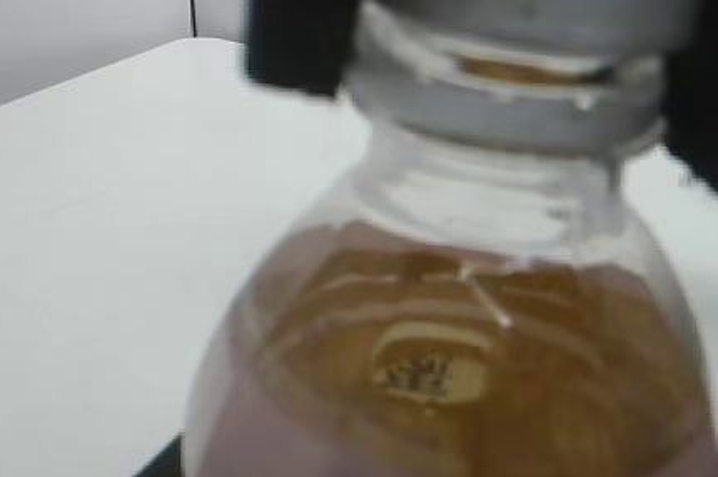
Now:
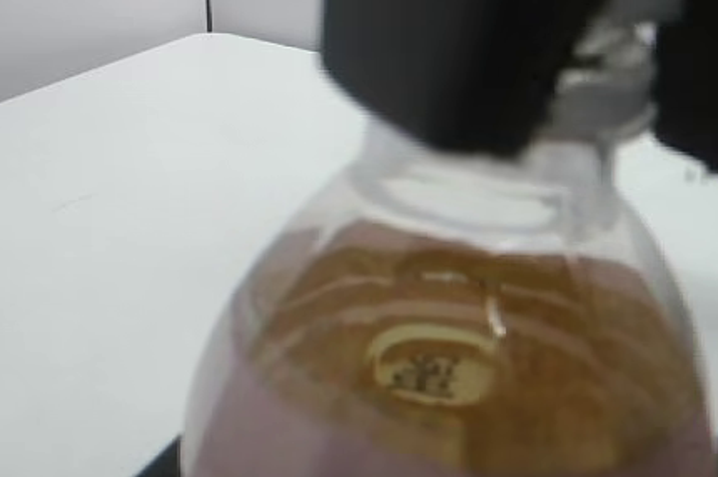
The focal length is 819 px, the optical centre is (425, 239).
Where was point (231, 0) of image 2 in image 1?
[216, 4]
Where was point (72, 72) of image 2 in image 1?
[58, 78]
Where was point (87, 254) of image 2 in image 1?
[78, 263]
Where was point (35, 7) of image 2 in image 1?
[20, 14]
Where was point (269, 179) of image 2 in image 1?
[259, 183]
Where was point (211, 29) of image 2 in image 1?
[196, 33]
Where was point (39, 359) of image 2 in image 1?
[32, 370]
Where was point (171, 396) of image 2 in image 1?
[165, 404]
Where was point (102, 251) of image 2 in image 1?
[93, 259]
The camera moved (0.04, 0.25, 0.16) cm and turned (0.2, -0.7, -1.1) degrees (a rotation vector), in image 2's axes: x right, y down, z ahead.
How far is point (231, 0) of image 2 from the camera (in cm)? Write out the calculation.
Same point in image 1: (216, 4)
Lens distortion: small
Without the rotation = (216, 4) rotated by (-0.2, 0.7, 1.1) degrees = (231, 4)
Disparity in y = 4 − 0 = 4 px, too small to triangulate
Estimated depth ≈ 70.3 cm
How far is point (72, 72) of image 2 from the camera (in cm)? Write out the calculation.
Same point in image 1: (58, 78)
Lens distortion: small
Without the rotation = (58, 78) rotated by (-0.2, 0.7, 1.1) degrees = (73, 75)
Disparity in y = 75 − 72 = 3 px, too small to triangulate
Estimated depth ≈ 63.2 cm
